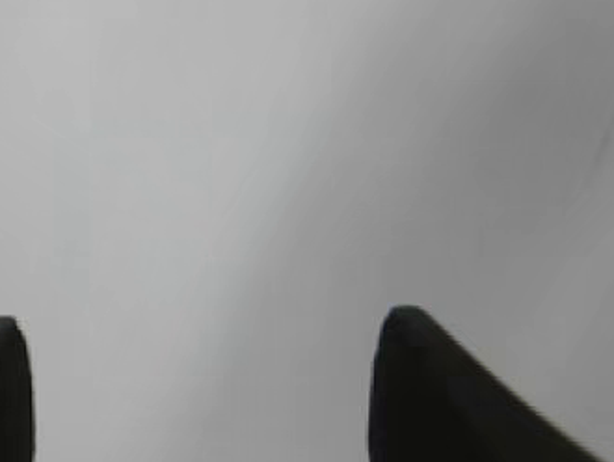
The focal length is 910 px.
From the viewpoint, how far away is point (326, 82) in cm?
27.7

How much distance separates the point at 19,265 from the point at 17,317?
0.059 ft

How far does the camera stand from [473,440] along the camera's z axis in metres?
0.09

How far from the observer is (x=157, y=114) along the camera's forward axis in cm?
27.7

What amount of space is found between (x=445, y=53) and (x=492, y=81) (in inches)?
0.64

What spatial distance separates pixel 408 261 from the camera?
0.29m

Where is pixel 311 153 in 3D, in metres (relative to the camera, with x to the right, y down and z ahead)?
(0.001, -0.024, 0.283)

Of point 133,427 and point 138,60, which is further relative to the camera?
point 133,427

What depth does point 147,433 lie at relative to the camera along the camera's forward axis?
1.004 feet

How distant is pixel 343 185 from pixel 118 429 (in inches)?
4.40

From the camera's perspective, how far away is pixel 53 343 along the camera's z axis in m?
0.30

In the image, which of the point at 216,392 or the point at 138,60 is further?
the point at 216,392

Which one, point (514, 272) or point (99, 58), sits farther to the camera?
point (514, 272)

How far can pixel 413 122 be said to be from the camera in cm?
28.1

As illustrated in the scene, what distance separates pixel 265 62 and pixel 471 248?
3.42 inches

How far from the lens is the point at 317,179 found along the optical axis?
285 mm

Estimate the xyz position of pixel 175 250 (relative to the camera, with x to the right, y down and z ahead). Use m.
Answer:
(-0.042, 0.006, 0.290)

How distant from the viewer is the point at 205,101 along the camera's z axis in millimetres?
277

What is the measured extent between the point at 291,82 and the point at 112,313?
0.311ft

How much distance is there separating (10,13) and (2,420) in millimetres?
194

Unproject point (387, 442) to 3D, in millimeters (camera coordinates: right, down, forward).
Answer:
(10, 26, 115)
